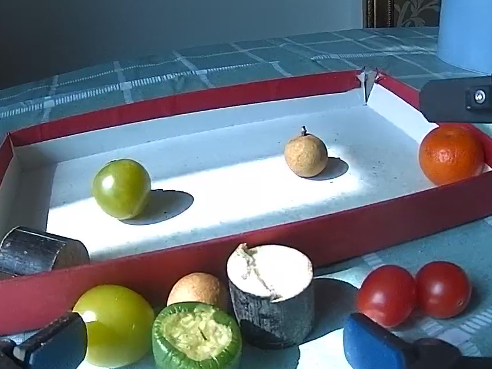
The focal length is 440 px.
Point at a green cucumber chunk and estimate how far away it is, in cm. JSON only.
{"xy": [194, 338], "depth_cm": 15.2}
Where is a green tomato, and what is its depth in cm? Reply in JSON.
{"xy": [122, 185], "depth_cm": 24.4}
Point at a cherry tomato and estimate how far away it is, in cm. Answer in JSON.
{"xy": [387, 293], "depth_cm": 16.9}
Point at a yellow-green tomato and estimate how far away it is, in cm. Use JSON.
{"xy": [116, 315], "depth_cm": 16.0}
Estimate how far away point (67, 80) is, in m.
0.555
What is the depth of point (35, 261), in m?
0.184
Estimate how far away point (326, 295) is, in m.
0.199
